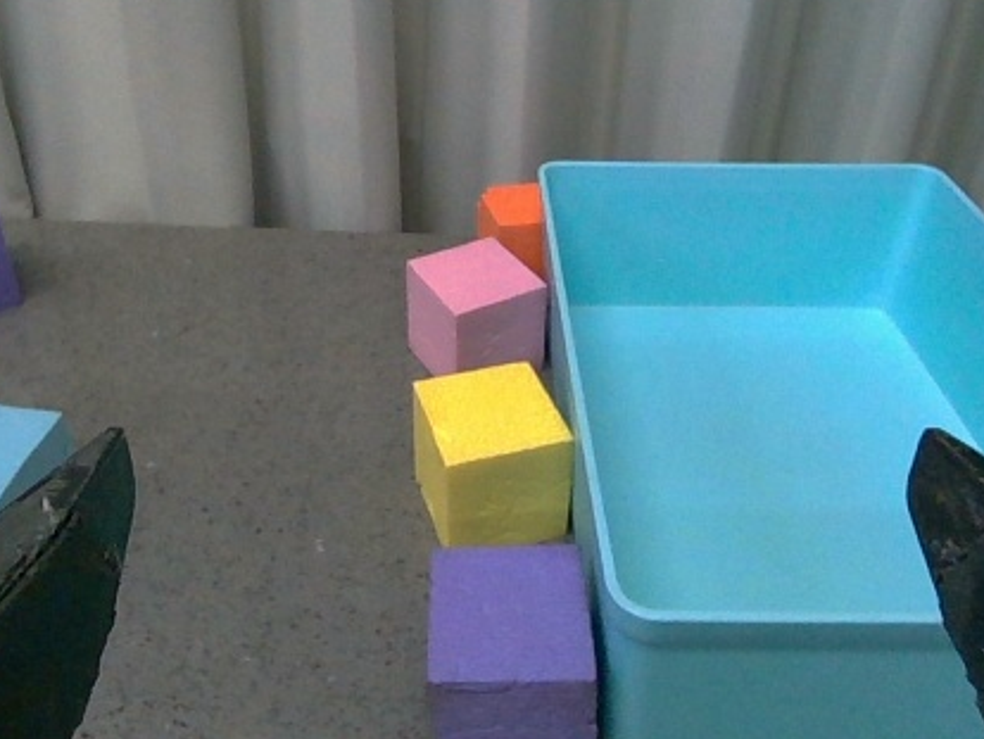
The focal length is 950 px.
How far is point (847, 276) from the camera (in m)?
0.595
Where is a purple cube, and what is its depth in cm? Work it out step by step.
Location: (509, 623)
Opposite edges: (427, 666), (596, 660)
Size in the image = sqrt((596 - 427)**2 + (666 - 660)**2) = 169 px
Actual size ~ 5.8 cm
Distance from the camera = focal length * actual size / size in the image = 950 * 5.8 / 169 = 32.6 cm
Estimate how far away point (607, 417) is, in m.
0.514
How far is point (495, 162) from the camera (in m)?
0.696
